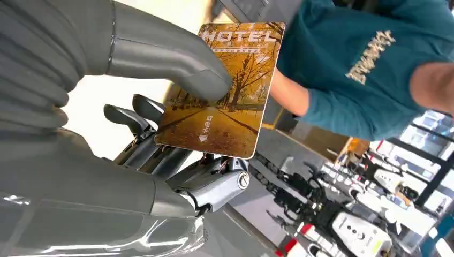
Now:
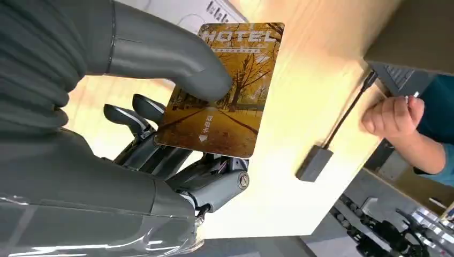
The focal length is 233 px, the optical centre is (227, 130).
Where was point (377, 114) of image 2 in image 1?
hidden
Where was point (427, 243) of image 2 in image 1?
[325, 185]
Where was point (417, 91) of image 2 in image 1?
hidden
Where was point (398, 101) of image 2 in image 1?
hidden
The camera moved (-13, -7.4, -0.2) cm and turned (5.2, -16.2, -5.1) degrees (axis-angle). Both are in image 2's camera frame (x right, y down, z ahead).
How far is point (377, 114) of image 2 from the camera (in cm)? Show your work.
Match in image 1: hidden, so can't triangulate
Depth by eye ≈ 42.9 cm
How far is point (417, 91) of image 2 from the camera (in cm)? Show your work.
Match in image 1: hidden, so can't triangulate
Depth by eye ≈ 49.1 cm
